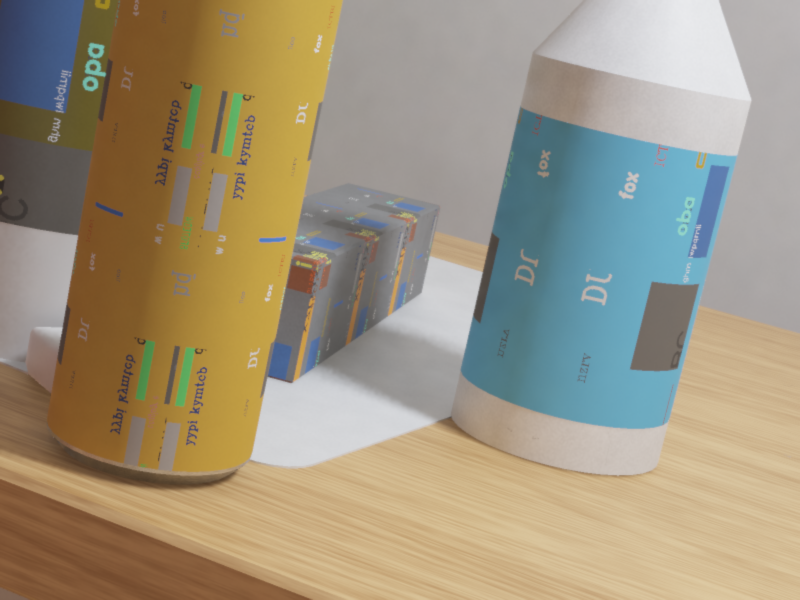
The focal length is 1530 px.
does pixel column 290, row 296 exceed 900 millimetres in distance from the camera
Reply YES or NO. NO
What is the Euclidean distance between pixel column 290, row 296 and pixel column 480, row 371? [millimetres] 65 millimetres
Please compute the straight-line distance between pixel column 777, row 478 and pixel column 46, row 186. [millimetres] 251 millimetres
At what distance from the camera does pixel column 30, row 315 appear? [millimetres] 447 millimetres
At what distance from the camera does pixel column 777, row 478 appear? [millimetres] 502 millimetres
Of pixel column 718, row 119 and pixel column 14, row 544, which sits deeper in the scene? pixel column 718, row 119
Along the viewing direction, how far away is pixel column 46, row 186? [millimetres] 439 millimetres
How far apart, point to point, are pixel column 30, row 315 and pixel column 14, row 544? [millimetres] 99 millimetres
